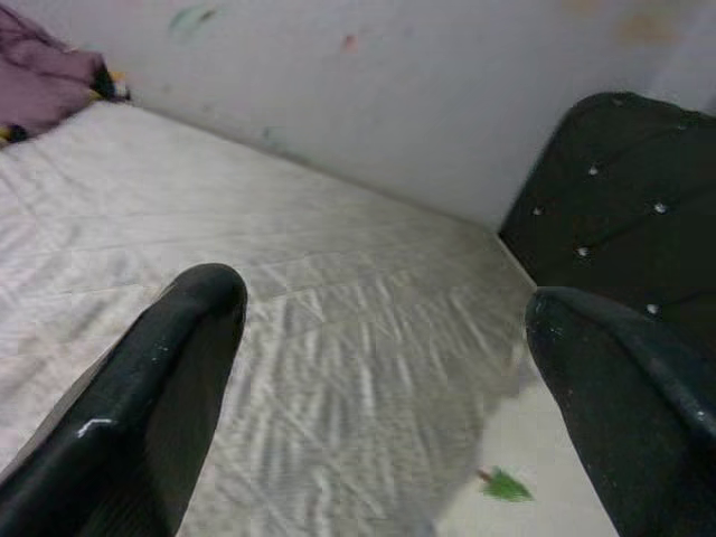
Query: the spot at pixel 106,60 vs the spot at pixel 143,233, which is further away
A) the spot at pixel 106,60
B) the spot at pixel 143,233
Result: A
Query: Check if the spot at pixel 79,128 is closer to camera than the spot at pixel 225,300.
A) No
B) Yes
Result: A
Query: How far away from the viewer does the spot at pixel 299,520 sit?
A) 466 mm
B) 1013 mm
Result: A
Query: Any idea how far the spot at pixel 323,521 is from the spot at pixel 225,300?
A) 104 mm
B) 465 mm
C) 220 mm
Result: B
